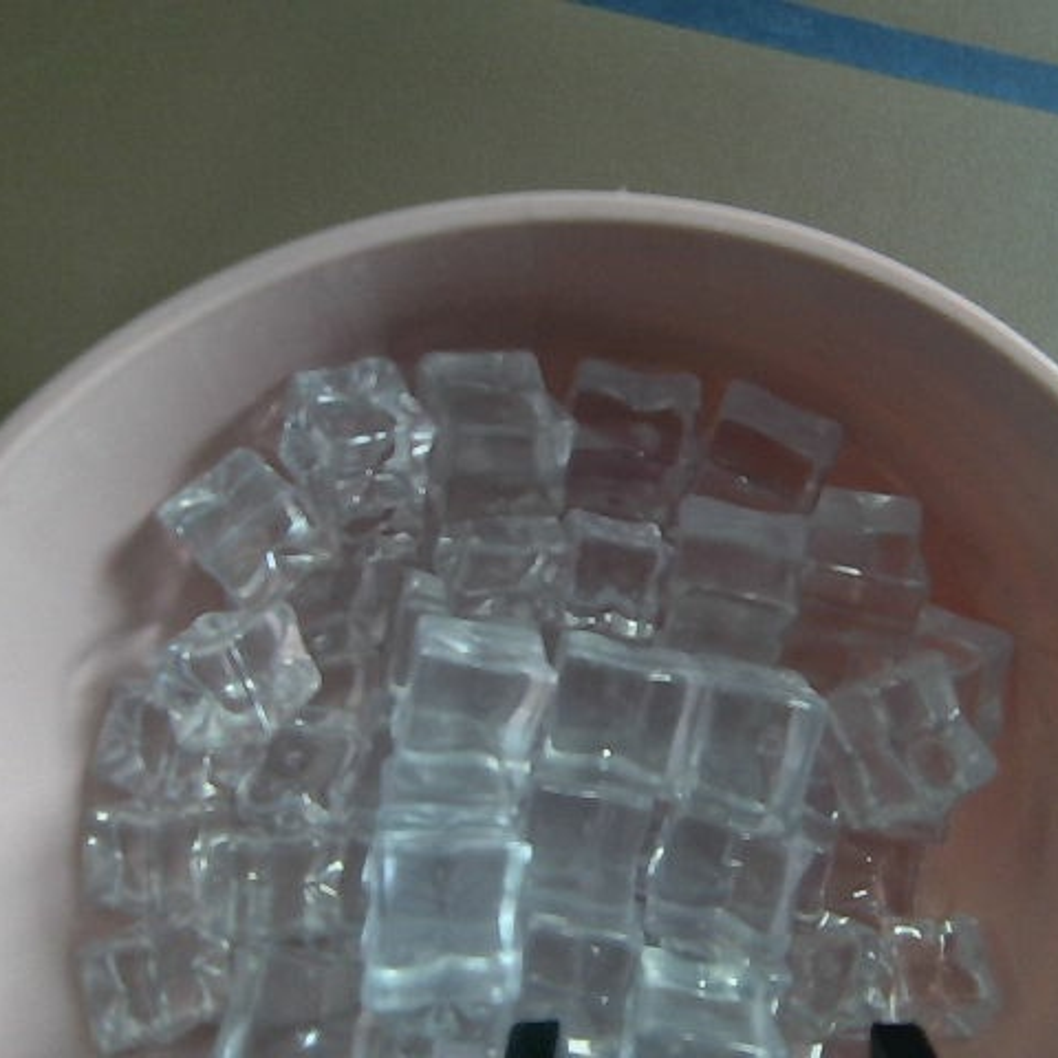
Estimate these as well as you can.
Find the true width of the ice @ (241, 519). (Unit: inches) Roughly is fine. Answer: I'd say 1in.
